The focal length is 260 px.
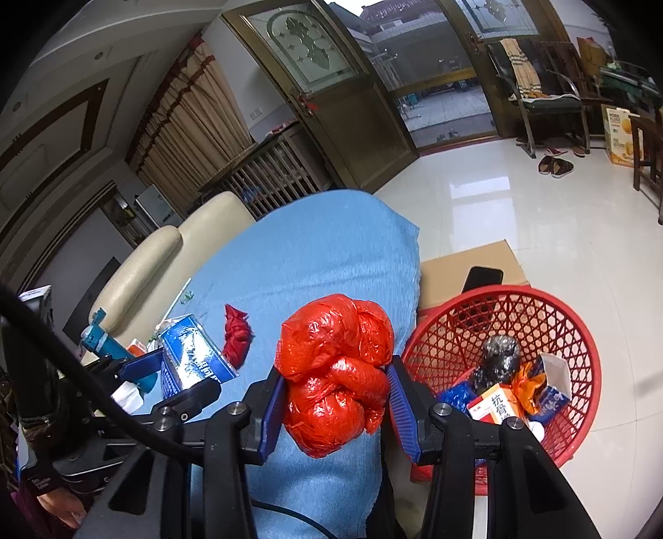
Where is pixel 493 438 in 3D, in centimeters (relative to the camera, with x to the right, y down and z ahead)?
(5.1, 4.8, 6.1)

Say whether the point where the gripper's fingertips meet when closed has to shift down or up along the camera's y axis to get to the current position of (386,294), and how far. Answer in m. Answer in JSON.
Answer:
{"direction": "up", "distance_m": 0.033}

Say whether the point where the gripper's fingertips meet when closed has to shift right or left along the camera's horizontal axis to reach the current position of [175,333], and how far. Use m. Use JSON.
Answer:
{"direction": "left", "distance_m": 0.137}

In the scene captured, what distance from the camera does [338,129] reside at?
1.71 metres

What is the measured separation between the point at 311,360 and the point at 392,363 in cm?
3.6

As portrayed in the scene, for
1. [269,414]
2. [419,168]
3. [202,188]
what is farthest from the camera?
[202,188]

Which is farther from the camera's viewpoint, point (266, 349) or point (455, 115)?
point (455, 115)

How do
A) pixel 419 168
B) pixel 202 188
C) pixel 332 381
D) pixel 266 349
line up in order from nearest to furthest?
pixel 332 381, pixel 266 349, pixel 419 168, pixel 202 188

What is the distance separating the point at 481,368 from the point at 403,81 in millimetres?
2638

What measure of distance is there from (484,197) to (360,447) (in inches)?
62.98

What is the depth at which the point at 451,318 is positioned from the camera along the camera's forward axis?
0.31 m

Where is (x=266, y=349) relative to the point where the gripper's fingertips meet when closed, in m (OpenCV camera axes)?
(-0.102, 0.046, 0.223)

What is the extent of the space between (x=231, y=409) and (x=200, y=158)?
3.97 meters

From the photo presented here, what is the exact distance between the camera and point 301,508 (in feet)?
0.60

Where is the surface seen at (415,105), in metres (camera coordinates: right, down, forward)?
(0.857, -2.011, 2.107)

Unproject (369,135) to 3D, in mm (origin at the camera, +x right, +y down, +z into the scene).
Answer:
(283, -1337, 1875)

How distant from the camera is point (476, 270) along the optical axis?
1.513ft

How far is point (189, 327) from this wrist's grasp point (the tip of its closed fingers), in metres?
0.14

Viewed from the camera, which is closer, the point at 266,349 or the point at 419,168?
the point at 266,349

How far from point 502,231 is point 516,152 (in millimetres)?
1110

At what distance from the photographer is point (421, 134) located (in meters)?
2.36

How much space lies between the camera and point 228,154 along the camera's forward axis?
280.7cm

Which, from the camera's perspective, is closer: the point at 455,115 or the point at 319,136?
the point at 319,136

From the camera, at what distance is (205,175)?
10.365 ft

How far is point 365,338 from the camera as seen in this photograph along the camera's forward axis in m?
0.11

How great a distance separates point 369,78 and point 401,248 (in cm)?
223.2

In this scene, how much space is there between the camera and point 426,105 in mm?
2065
